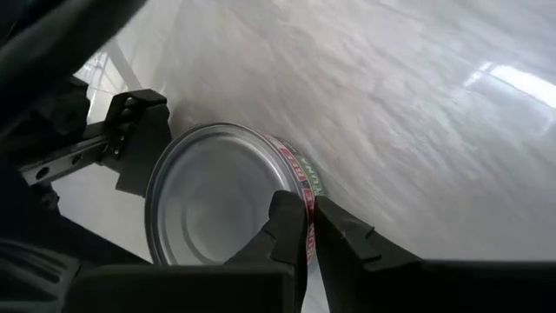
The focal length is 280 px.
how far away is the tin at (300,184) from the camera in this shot 4.1 inches
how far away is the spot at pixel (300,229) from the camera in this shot 2.9 inches
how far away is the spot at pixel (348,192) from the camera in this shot 4.5 inches
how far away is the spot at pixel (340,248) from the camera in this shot 2.7 inches
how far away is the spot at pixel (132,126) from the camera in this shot 6.5 inches
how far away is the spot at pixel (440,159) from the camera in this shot 3.8 inches
